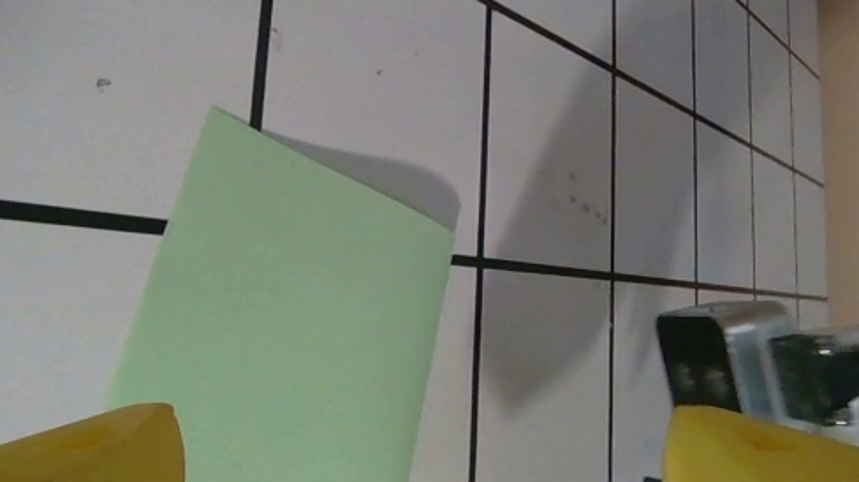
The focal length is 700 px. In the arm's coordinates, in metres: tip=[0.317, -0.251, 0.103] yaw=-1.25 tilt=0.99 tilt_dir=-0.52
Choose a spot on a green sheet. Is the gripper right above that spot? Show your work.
Green sheet: pixel (286, 328)
Spot straight below the gripper: (108, 375)
Offset right in the image ~ 0.049 m
Offset up in the image ~ 0.008 m
Image right, in the arm's axes = (cos(yaw), sin(yaw)) = (cos(-1.25), sin(-1.25)) = (0.315, -0.949)
Image up, in the arm's axes = (-sin(yaw), cos(yaw)) = (0.949, 0.315)
Move = offset right * image right + offset up * image up = 0.049 * (0.315, -0.949) + 0.008 * (0.949, 0.315) = (0.023, -0.044) m
Target = tip + move = (0.317, -0.251) + (0.023, -0.044) = (0.340, -0.295) m
Length of the move = sqrt(0.023**2 + (-0.044)**2) = 0.050 m
Lined up (within 0.02 m)? 0.050 >= 0.02, so no
